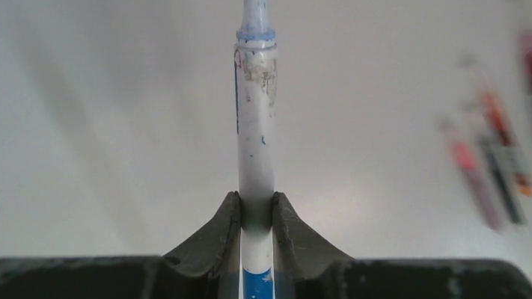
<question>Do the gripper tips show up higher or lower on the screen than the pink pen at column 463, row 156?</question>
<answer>Lower</answer>
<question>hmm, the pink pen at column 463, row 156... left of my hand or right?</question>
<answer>Right</answer>
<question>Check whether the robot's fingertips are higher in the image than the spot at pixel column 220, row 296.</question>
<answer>Yes</answer>
